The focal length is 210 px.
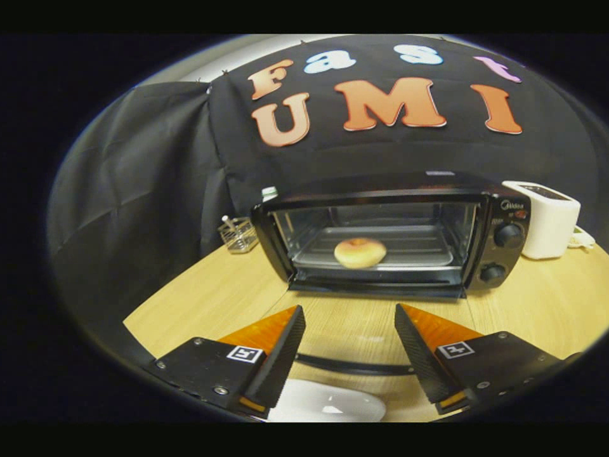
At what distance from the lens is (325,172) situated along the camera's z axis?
31.47 inches

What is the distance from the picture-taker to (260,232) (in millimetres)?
326

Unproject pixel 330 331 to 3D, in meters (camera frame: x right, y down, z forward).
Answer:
(0.031, 0.170, 0.266)

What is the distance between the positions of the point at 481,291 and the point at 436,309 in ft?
0.295

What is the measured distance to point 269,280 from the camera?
18.13 inches

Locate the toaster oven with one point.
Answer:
(389, 234)

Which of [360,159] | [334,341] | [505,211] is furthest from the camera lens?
[360,159]

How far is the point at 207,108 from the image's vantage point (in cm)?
84.4

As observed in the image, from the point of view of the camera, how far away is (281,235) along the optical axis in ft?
1.113

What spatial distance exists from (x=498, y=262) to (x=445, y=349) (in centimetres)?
21.5

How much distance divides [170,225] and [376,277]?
956 millimetres

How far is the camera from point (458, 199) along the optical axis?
0.177 m

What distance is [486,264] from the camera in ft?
0.604

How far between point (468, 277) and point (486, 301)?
0.228ft

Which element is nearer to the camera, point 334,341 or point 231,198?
point 334,341

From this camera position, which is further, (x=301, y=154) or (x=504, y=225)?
(x=301, y=154)

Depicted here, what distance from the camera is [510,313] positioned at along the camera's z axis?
0.516 ft

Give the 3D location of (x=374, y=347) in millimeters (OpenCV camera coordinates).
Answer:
(81, 176, 213)

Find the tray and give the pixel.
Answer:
[424,256]
